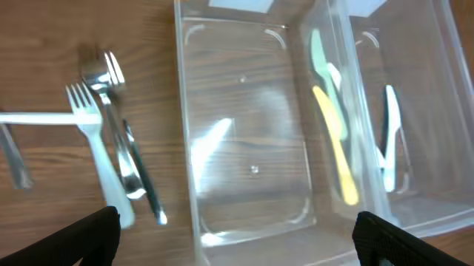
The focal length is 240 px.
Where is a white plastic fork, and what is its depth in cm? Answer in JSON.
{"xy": [84, 107], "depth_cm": 25.9}
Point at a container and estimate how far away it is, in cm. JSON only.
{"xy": [290, 63], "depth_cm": 35.6}
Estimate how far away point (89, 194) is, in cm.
25.1
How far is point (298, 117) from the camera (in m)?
0.344
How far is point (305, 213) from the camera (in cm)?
32.1
